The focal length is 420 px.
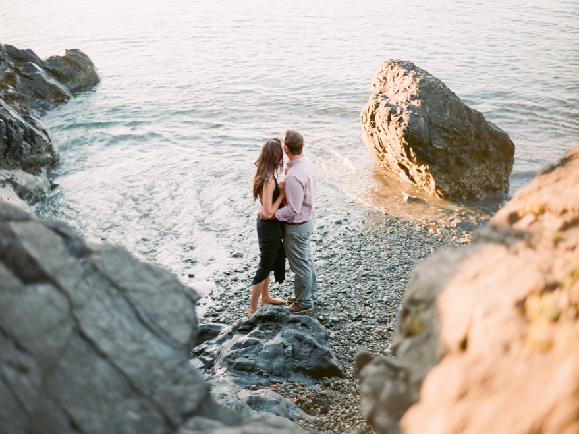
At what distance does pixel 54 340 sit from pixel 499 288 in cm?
240

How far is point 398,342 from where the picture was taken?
292cm

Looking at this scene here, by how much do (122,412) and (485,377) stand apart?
188cm

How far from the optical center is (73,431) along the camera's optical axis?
2.00 meters

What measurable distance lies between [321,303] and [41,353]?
18.1ft

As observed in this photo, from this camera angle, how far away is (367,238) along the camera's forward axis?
9287mm

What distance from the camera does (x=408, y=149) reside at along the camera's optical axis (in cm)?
1066

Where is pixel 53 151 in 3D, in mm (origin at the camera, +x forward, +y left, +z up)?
(14115, 7981, 2202)

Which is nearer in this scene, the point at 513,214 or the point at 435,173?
the point at 513,214

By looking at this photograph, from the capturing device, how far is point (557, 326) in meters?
2.11

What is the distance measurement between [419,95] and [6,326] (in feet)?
33.9

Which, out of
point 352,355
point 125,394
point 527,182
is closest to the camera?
point 125,394

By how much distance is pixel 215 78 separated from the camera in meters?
25.6

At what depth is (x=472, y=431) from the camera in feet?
6.84

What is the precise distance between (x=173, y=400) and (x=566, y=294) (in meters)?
2.20

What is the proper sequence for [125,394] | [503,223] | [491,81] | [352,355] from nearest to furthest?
[125,394]
[503,223]
[352,355]
[491,81]

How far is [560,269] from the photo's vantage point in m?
2.29

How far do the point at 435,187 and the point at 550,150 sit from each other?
6827 mm

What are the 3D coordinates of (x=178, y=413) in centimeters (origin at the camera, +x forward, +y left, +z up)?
(231, 61, -109)

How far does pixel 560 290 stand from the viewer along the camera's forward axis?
2.21 m

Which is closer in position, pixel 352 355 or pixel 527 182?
pixel 352 355

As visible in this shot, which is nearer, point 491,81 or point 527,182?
point 527,182

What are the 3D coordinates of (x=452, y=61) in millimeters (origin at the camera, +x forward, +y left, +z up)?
(25865, -10121, 9669)
